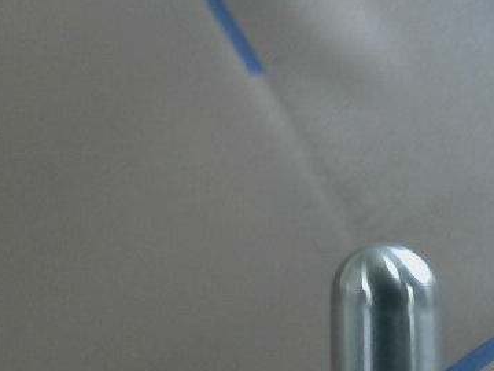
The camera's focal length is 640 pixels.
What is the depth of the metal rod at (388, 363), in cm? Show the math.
Physical span ≈ 2.2 cm
Endpoints: (332, 365), (437, 362)
Span in pixels = √((437 − 332)² + (365 − 362)²) = 105 px
Distance from the camera = focal length × physical span / span in pixels = 640 × 2.2 / 105 = 13.4 cm
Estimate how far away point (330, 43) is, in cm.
40.5
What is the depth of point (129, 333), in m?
0.313
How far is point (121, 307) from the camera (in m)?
0.318
